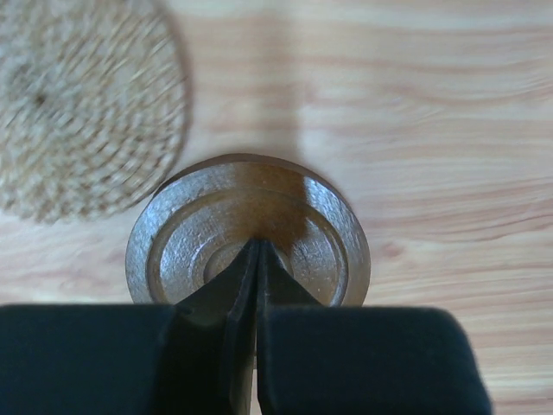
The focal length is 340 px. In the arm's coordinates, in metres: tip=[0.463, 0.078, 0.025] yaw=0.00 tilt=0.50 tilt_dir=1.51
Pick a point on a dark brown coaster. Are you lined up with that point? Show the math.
Dark brown coaster: pixel (289, 203)
Spot straight below the gripper: (259, 245)
Offset right in the image ≈ 0.013 m
Offset up in the image ≈ 0.021 m
Image right, in the arm's axes = (cos(yaw), sin(yaw)) = (cos(0.00), sin(0.00)) = (1.000, 0.000)
Image up, in the arm's axes = (-sin(yaw), cos(yaw)) = (0.000, 1.000)
Move = offset right · image right + offset up · image up = 0.013 · (1.000, 0.000) + 0.021 · (0.000, 1.000) = (0.013, 0.021) m
New position = tip + move = (0.463, 0.078) + (0.013, 0.021) = (0.476, 0.099) m
Length of the move = √(0.013² + 0.021²) = 0.025 m
Lined up (within 0.02 m)? 0.025 ≥ 0.02, so no
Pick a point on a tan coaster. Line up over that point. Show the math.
Tan coaster: pixel (78, 104)
Spot straight below the gripper: (259, 245)
Offset right in the image ≈ -0.067 m
Offset up in the image ≈ 0.061 m
Image right, in the arm's axes = (cos(yaw), sin(yaw)) = (cos(0.00), sin(0.00)) = (1.000, 0.000)
Image up, in the arm's axes = (-sin(yaw), cos(yaw)) = (0.000, 1.000)
Move = offset right · image right + offset up · image up = -0.067 · (1.000, 0.000) + 0.061 · (0.000, 1.000) = (-0.067, 0.061) m
New position = tip + move = (0.463, 0.078) + (-0.067, 0.061) = (0.396, 0.139) m
Length of the move = √((-0.067)² + 0.061²) = 0.091 m
Already lined up (within 0.02 m)? 0.091 ≥ 0.02, so no
